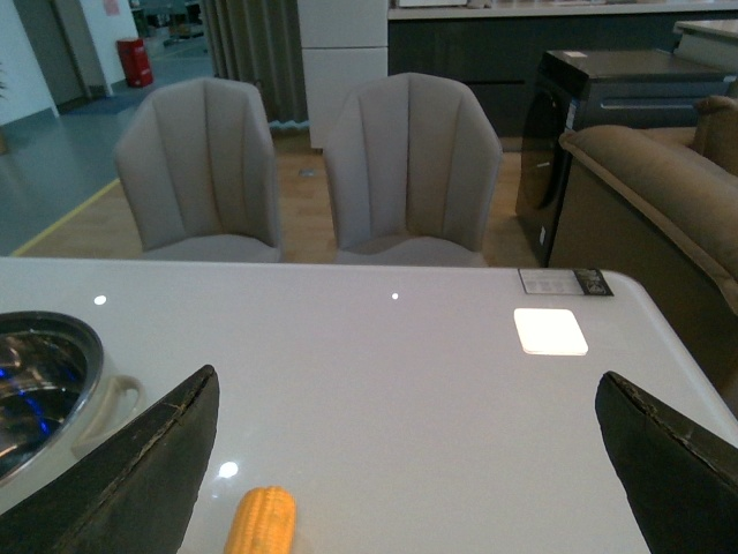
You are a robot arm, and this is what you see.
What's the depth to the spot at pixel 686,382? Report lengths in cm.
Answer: 57 cm
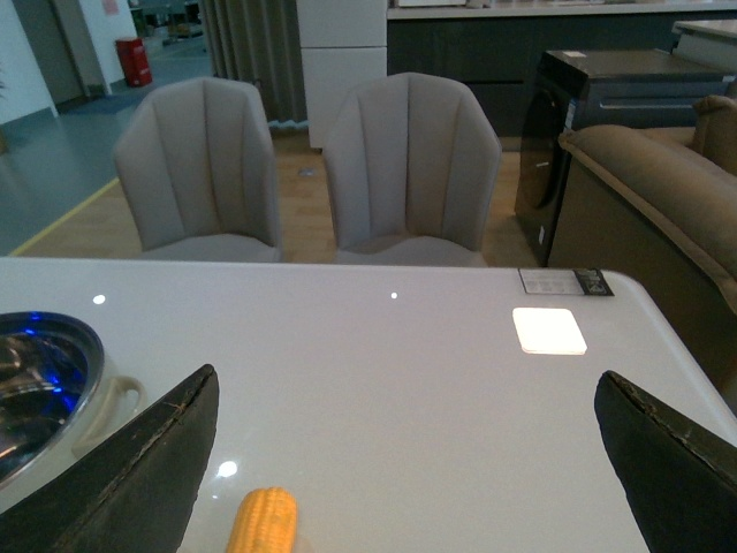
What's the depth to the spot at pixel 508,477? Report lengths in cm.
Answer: 46 cm
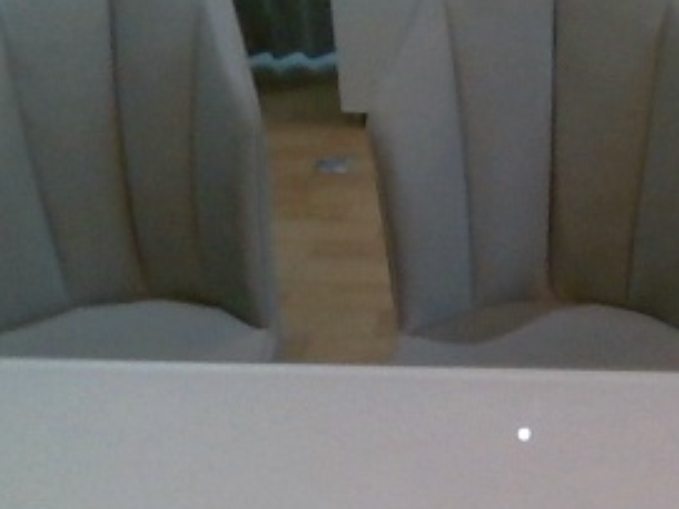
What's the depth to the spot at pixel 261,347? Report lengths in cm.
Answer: 143 cm
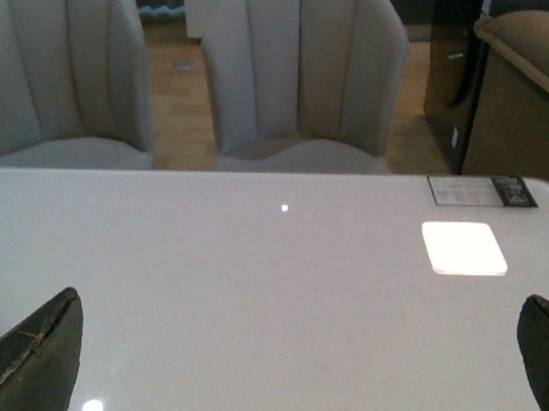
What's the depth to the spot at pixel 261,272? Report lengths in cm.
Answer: 63 cm
